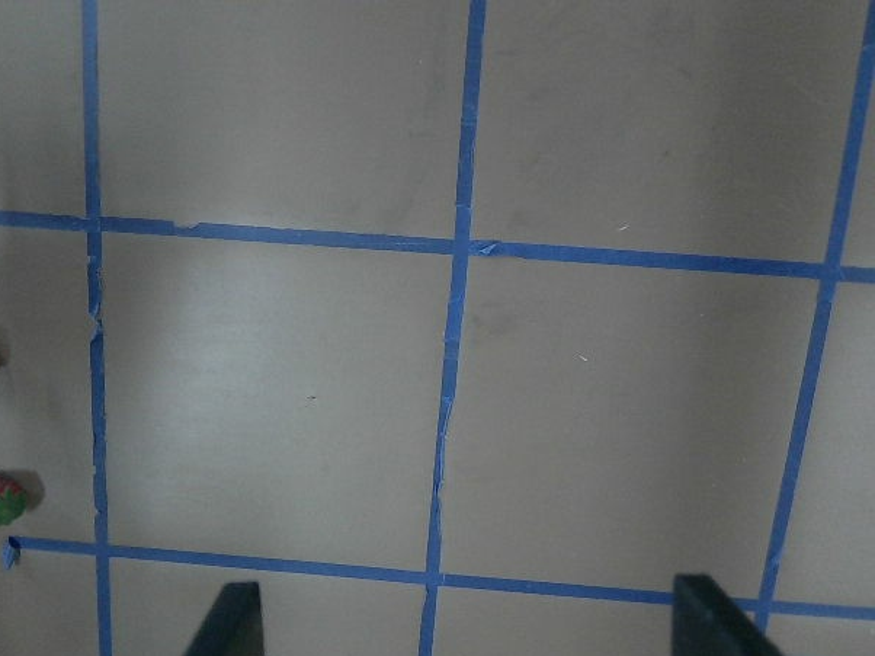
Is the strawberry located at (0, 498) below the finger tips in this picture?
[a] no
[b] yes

a

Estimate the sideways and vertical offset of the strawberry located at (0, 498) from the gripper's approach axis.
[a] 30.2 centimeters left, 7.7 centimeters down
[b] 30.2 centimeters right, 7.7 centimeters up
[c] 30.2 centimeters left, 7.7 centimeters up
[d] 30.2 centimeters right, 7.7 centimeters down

a

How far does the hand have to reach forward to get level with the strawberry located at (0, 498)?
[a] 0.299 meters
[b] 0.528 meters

a

